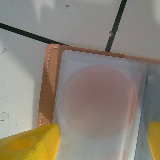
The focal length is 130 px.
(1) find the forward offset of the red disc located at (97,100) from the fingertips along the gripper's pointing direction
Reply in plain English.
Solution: The red disc located at (97,100) lies ahead of the gripper tips, along the gripper axis, by 0.011 m.
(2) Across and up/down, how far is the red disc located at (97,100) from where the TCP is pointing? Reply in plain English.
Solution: Depth aside, aligning with the red disc located at (97,100) needs a move of 0.004 m to the left and 0.018 m up.
